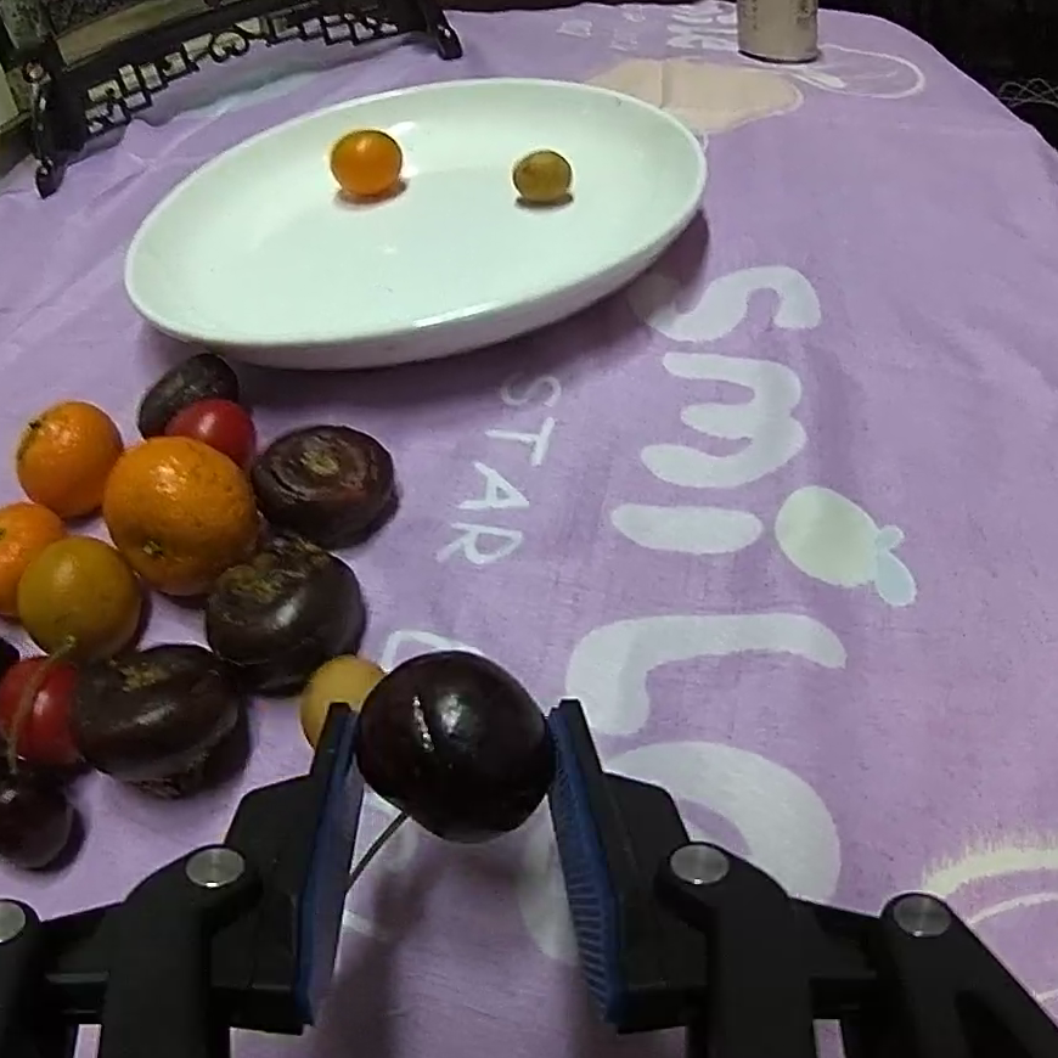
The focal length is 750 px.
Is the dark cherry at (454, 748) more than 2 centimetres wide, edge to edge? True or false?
true

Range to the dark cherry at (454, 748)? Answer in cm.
~11.0 centimetres

